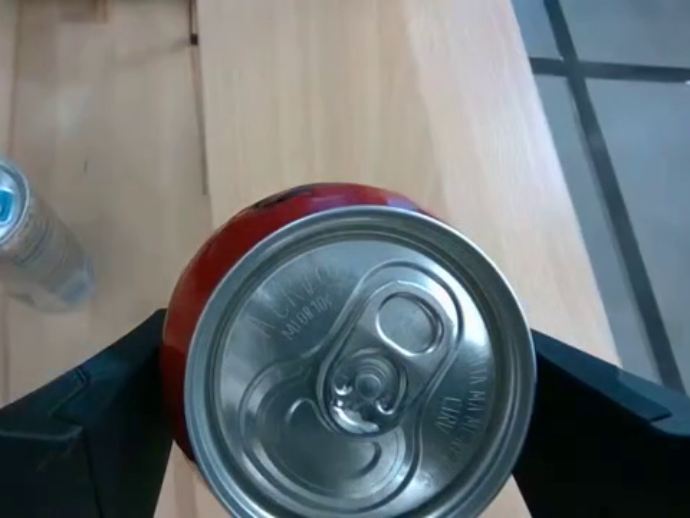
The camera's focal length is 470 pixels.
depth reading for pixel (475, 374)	0.081 m
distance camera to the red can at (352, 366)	0.077 m
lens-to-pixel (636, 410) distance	0.066 m
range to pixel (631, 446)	0.065 m
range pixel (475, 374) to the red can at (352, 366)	0.021 m
